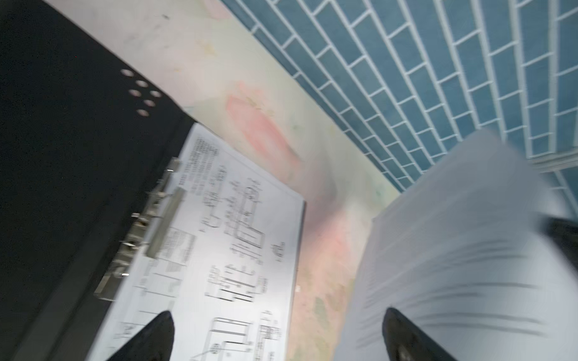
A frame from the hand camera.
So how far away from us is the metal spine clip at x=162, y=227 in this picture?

~20.8 cm

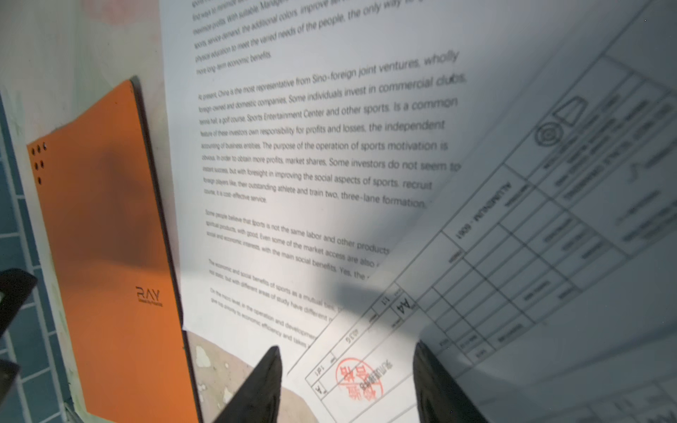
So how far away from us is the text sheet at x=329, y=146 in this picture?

~10.1 cm

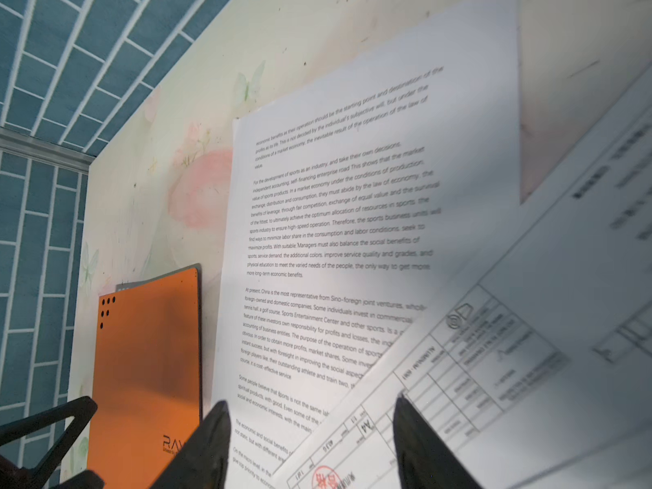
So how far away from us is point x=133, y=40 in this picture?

~35.7 cm

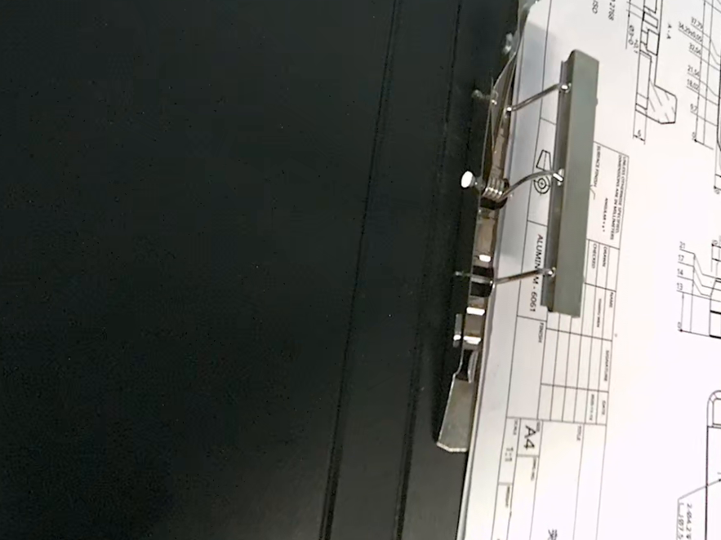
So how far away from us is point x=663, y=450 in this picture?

~16.5 cm

